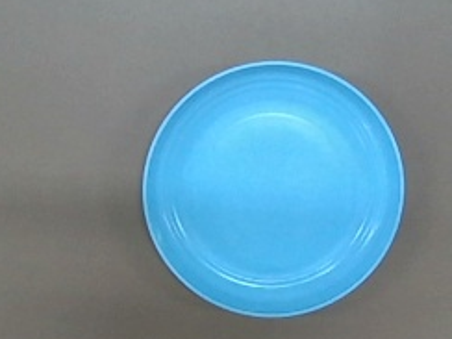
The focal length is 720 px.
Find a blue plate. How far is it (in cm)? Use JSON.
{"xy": [273, 191], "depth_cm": 56.2}
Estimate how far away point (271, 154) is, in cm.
55.5
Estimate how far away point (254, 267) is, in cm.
57.4
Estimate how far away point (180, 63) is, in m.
0.544
